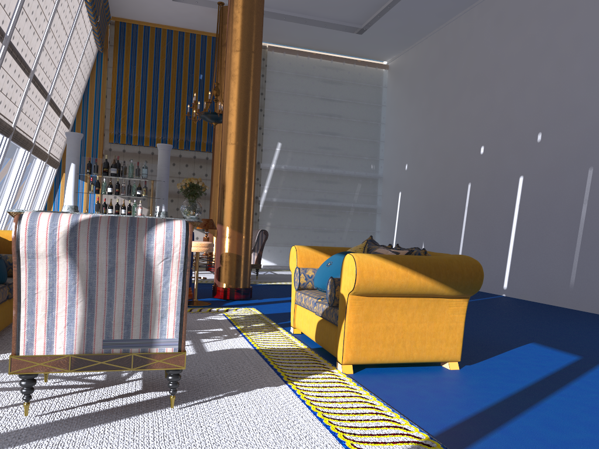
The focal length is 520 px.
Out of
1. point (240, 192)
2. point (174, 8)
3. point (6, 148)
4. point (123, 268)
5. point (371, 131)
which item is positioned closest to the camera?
point (123, 268)

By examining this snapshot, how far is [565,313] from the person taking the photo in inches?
291

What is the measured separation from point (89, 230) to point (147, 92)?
11055mm

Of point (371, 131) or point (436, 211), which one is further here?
point (371, 131)

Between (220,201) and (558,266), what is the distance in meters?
5.37

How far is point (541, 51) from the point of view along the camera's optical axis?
28.8 feet

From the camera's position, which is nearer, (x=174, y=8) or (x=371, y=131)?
(x=174, y=8)

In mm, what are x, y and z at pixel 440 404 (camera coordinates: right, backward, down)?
(752, -2996, 1010)

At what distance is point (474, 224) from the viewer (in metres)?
10.3

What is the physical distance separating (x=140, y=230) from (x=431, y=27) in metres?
11.2

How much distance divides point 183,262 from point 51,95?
8.26 m

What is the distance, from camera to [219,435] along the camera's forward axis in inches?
93.3

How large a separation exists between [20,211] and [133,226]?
13.9ft

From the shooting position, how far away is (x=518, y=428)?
2.67 meters

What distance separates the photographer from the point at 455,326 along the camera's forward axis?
149 inches

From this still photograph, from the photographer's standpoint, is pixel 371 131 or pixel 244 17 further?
pixel 371 131

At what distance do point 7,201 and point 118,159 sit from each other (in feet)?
10.00

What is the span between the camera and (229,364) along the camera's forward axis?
3.62 m

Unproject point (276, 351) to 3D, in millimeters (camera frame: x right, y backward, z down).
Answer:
(-270, -4087, 959)

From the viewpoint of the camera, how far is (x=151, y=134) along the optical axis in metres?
12.5

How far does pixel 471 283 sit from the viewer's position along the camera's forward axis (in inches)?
143

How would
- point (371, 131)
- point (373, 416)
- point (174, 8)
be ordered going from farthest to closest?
point (371, 131) > point (174, 8) > point (373, 416)

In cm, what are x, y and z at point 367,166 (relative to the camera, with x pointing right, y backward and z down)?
(155, -1429, -174)
